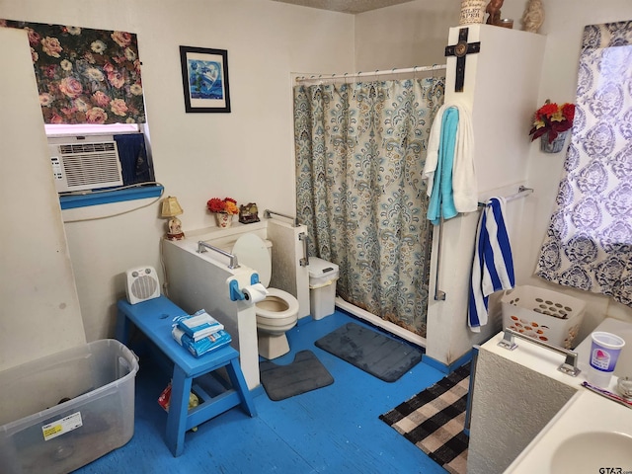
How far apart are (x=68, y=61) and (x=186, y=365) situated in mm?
1728

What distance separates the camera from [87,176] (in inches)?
92.1

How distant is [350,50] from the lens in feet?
11.5

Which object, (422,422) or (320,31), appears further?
(320,31)

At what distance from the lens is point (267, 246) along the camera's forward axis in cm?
297

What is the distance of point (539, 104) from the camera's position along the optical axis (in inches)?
102

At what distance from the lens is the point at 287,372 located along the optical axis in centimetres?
253

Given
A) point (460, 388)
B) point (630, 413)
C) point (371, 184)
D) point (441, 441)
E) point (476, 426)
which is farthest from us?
point (371, 184)

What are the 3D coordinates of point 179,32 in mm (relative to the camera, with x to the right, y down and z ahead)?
(-849, -1272, 2520)

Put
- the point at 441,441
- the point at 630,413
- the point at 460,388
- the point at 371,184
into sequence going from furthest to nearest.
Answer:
the point at 371,184 > the point at 460,388 > the point at 441,441 > the point at 630,413

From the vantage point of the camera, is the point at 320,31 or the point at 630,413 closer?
the point at 630,413

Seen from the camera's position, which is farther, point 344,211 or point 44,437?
point 344,211

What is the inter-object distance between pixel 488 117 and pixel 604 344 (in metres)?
1.37

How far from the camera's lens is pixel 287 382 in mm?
2443

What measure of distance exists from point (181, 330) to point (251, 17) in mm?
2155

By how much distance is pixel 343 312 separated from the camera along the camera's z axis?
3299 millimetres

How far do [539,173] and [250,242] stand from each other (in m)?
1.97

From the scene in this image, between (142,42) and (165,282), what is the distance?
1.51 meters

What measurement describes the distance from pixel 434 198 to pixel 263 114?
1491 millimetres

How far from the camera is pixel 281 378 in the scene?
8.13 feet

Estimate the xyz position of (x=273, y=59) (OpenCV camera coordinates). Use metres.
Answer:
(-0.32, -1.31, 2.99)

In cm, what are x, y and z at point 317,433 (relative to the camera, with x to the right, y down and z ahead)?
(1, 100, 208)

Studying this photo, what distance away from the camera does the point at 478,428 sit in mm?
1535
